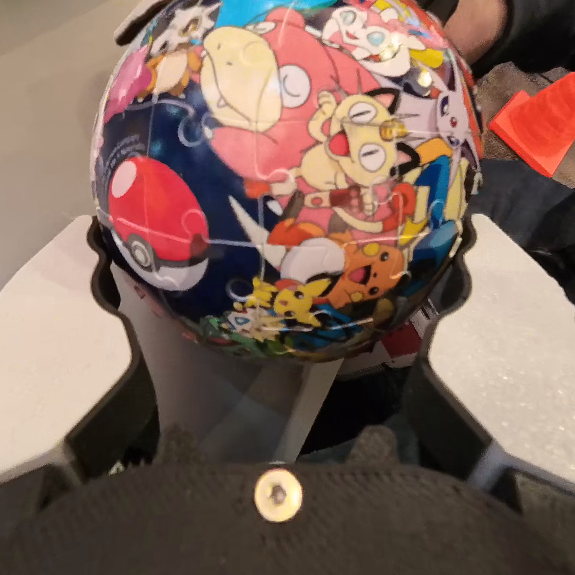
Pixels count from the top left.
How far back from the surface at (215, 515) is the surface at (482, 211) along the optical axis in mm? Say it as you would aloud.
two hundred fifty-eight millimetres
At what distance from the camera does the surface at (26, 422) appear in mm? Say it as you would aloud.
sixty-four millimetres
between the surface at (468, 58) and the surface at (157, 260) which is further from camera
the surface at (468, 58)
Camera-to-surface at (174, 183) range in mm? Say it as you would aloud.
seventy-nine millimetres
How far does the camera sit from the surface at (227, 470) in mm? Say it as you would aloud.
fifty-six millimetres
